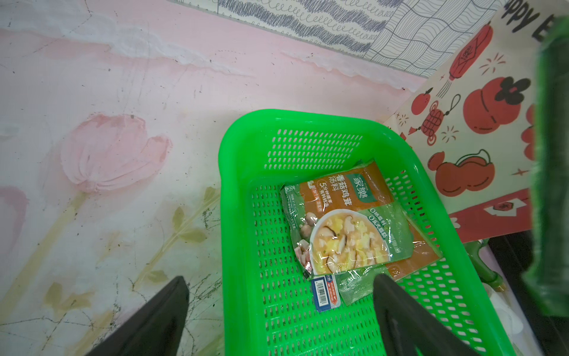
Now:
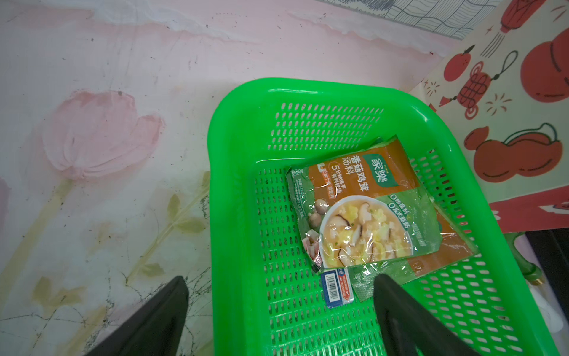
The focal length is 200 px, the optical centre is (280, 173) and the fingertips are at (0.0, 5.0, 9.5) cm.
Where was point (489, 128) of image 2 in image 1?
[444, 152]
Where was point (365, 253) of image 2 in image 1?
[350, 260]
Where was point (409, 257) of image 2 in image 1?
[387, 262]
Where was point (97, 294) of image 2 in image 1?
[105, 299]
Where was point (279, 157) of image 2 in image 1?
[274, 175]
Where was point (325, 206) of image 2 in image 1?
[314, 218]
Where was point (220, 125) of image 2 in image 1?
[229, 146]
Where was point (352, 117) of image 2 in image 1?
[337, 141]
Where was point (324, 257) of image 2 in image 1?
[313, 264]
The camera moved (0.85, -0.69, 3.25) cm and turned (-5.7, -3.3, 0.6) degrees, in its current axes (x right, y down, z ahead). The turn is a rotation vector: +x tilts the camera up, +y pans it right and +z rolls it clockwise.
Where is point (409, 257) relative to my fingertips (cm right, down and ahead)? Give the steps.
In image 1: (387, 262)
Lens distortion: small
With the camera's turn undone = (387, 262) rotated by (5.7, 3.3, -0.6) degrees = (399, 240)
Disparity in y = 240 − 257 = -17 px
Pixels from centre = 240 − 173 = 67 px
Depth = (focal length × move down − pixels from centre × move ahead) / disparity = (200 × (-0.69) − 67 × 3.25) / (-17) = (-138 − 217.75) / (-17) = -355.75 / (-17) = 20.9 cm
Right of the camera ≈ 13.5 cm
Down from the camera ≈ 8.2 cm
From the fingertips = (right, down, depth) − fingertips = (13.5, 8.2, 20.9) − (0.0, 5.0, 9.5) = (13.5, 3.2, 11.4) cm
Is that point where the fingertips would close? no
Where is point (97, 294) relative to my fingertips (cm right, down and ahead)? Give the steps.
In image 1: (105, 299)
Lens distortion: small
With the camera's turn undone = (105, 299) rotated by (5.7, 3.3, -0.6) degrees = (134, 270)
Disparity in x = 134 − 97 = 37 px
Pixels from centre = 134 − 280 = -146 px
Depth = (focal length × move right − pixels from centre × move ahead) / disparity = (200 × 0.85 − (-146) × 3.25) / 37 = (170 − (-474.5)) / 37 = 644.5 / 37 = 17.4 cm
Right of the camera ≈ -16.0 cm
Down from the camera ≈ 10.0 cm
From the fingertips = (right, down, depth) − fingertips = (-16.0, 10.0, 17.4) − (0.0, 5.0, 9.5) = (-16.0, 5.0, 7.9) cm
Is that point where the fingertips would close? no
